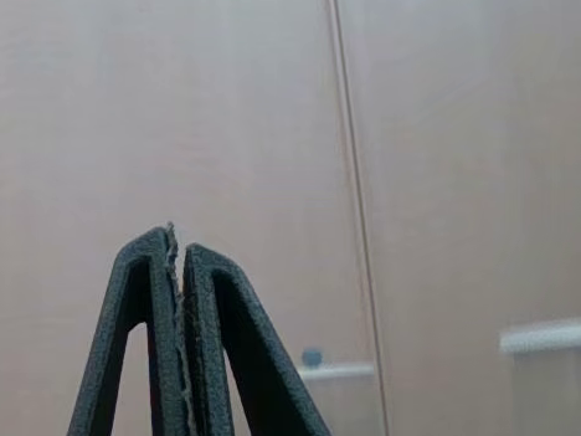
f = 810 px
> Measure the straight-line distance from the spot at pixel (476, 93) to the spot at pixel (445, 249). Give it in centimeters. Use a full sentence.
The real-world distance between the spot at pixel (476, 93) and the spot at pixel (445, 249) is approximately 30.6 cm.
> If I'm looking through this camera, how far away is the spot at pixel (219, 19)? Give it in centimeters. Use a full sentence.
The distance from the camera to the spot at pixel (219, 19) is 157.4 cm.
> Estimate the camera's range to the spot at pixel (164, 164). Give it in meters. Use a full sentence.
Relative to the camera, the spot at pixel (164, 164) sits at a depth of 1.493 m.
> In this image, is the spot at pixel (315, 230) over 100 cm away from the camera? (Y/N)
Y
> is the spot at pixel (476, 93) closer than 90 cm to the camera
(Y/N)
N
